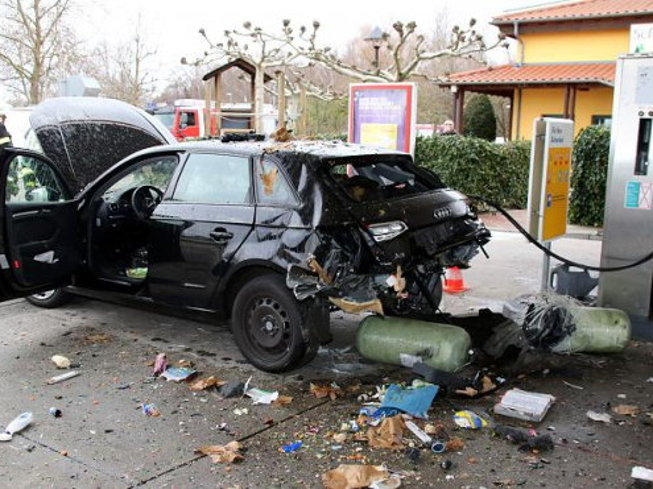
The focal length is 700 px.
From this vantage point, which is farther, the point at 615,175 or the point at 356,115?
the point at 356,115

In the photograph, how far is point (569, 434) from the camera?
4066mm

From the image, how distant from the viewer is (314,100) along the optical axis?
97.6 feet

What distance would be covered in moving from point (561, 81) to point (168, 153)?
15.7 metres

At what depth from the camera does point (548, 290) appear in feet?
19.9

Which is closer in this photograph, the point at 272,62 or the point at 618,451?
the point at 618,451

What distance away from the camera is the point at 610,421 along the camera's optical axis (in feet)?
13.9

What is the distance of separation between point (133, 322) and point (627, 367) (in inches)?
165

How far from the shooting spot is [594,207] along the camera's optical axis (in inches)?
468

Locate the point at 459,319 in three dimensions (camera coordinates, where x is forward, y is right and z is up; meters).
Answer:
(5.58, 1.06, -0.60)

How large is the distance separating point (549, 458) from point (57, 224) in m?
4.35

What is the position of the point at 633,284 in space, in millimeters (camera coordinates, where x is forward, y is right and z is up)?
(5950, 2620, -337)

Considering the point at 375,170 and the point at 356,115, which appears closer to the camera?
the point at 375,170

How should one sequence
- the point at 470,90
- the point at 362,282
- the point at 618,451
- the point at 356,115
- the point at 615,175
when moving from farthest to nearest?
the point at 470,90 → the point at 356,115 → the point at 615,175 → the point at 362,282 → the point at 618,451

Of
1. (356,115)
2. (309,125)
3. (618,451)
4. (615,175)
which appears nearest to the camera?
(618,451)

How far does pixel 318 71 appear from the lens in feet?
149

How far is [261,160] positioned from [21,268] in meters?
2.21

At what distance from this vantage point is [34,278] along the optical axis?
18.9 feet

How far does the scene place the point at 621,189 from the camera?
234 inches

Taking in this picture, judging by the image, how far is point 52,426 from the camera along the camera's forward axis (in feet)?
13.8

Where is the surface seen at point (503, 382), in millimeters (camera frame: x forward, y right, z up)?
(4778, 1209, -947)

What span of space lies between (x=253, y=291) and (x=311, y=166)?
0.99 metres

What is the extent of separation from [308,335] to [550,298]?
2.15 m
